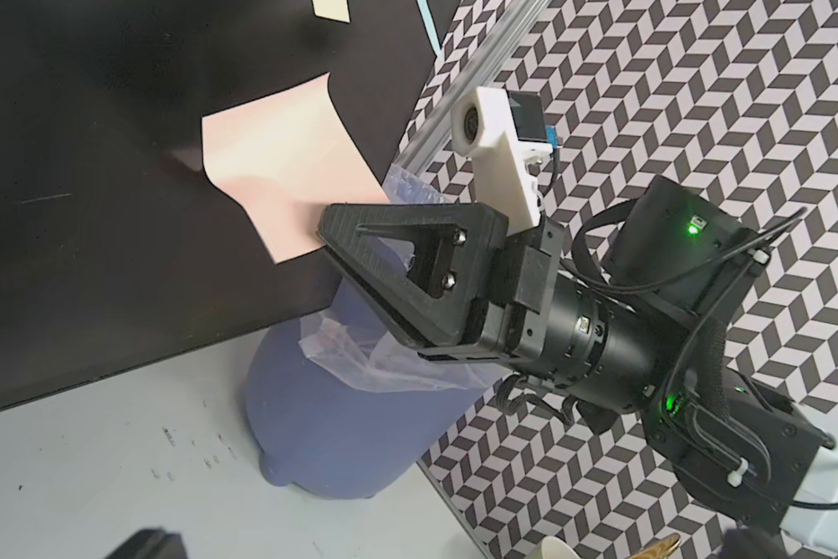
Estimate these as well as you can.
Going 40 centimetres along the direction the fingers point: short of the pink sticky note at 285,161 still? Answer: no
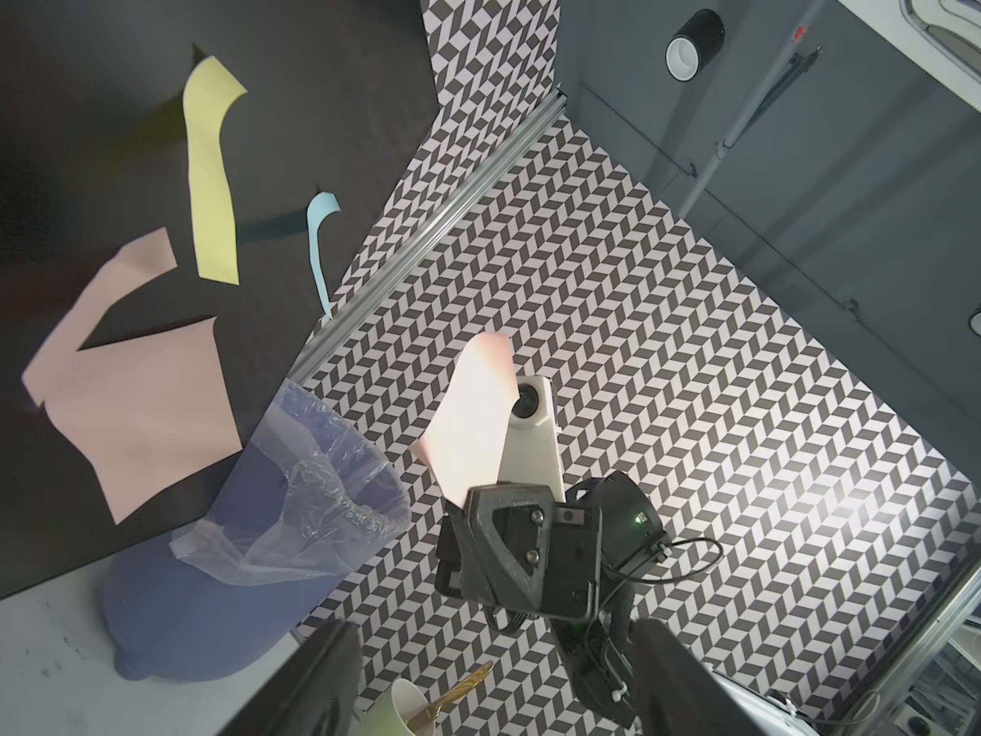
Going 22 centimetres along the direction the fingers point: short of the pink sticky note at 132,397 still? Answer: no
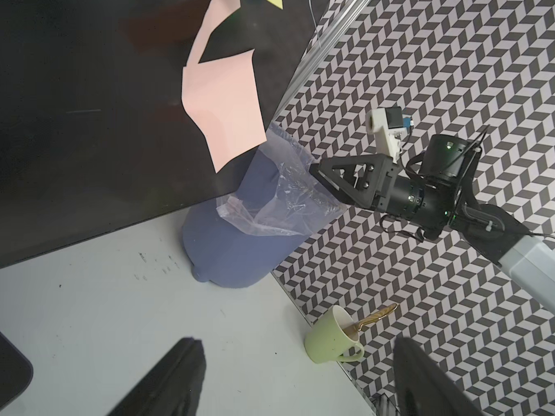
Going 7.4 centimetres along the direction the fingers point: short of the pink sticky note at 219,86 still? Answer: yes
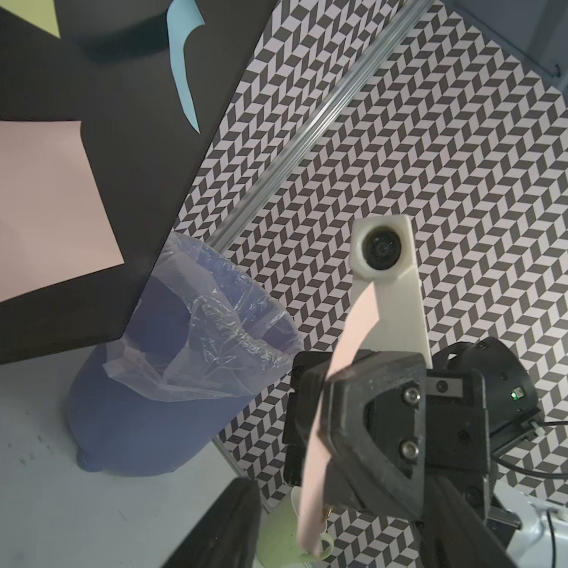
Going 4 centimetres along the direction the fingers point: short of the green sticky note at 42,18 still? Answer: yes
